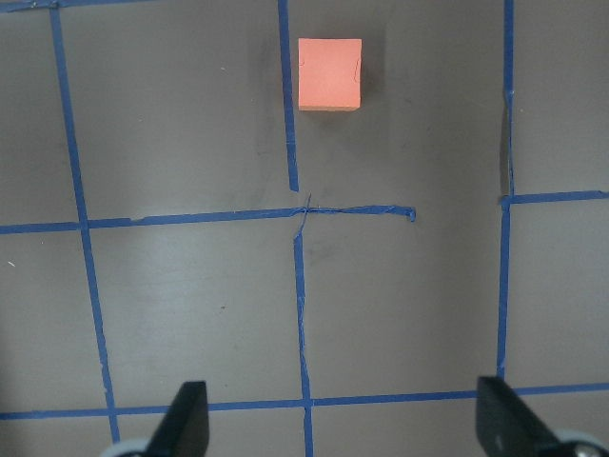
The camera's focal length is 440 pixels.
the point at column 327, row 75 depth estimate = 419 millimetres.
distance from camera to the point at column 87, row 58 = 474 millimetres.
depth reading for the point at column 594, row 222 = 499 millimetres.
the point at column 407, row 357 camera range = 532 millimetres.
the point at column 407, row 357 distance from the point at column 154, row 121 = 400 millimetres.
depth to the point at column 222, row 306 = 523 millimetres.
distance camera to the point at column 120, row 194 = 500 millimetres.
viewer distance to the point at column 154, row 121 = 485 millimetres.
